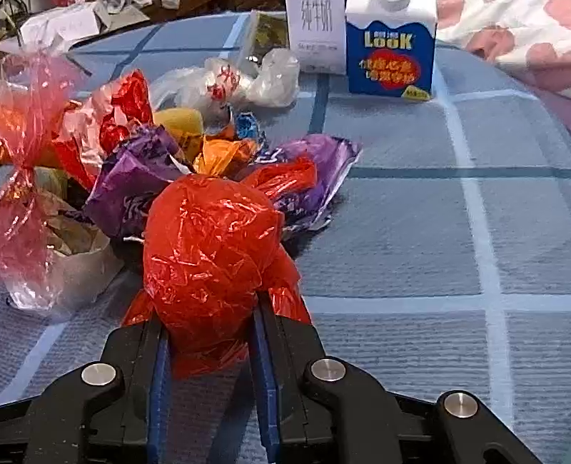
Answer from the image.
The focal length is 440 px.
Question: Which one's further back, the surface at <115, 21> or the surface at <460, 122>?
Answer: the surface at <115, 21>

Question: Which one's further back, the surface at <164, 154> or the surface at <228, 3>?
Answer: the surface at <228, 3>

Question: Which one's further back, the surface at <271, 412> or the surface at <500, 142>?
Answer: the surface at <500, 142>

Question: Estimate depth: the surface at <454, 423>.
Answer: 7.0 centimetres

